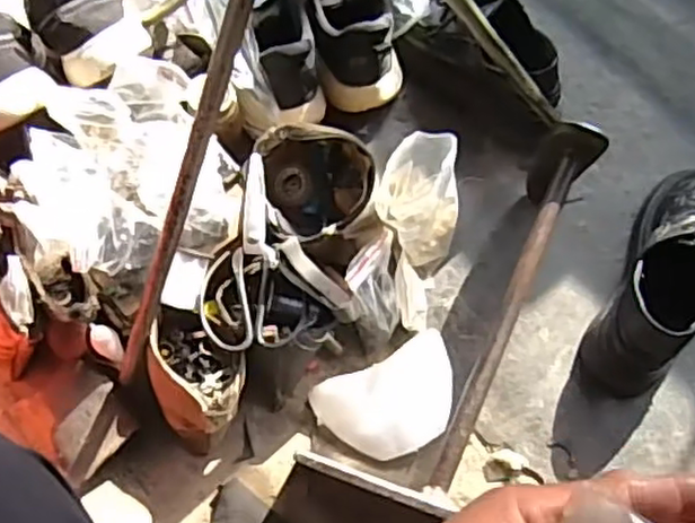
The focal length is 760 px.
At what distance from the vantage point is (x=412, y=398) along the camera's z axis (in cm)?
69.2

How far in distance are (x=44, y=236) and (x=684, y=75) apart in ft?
2.237

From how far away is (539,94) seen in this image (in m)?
0.709

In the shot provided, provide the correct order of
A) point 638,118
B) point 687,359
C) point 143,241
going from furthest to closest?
point 638,118
point 687,359
point 143,241

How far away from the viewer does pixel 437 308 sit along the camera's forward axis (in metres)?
0.745

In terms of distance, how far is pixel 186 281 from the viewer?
0.656 m

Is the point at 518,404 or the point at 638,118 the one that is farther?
the point at 638,118

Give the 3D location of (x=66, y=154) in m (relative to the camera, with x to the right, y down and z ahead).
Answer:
(-0.238, -0.091, 0.644)

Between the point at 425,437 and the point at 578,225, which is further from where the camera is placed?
the point at 578,225

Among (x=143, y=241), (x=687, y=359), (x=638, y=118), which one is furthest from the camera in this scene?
(x=638, y=118)

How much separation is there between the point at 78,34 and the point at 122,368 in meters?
0.295

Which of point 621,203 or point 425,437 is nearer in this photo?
point 425,437

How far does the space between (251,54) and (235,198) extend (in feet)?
0.450

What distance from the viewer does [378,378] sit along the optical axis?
678 millimetres

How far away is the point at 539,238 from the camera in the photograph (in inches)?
26.26

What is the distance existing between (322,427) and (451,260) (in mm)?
208

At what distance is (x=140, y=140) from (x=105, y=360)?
0.643ft

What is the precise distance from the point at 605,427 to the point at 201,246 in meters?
0.408

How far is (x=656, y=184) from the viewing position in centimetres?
78.6

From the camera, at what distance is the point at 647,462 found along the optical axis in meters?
0.694

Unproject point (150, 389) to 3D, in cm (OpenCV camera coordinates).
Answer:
(-17.5, 11.3, 67.6)

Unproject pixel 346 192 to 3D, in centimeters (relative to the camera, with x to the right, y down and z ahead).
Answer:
(-0.1, -6.7, 73.6)

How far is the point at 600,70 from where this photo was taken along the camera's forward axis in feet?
2.751
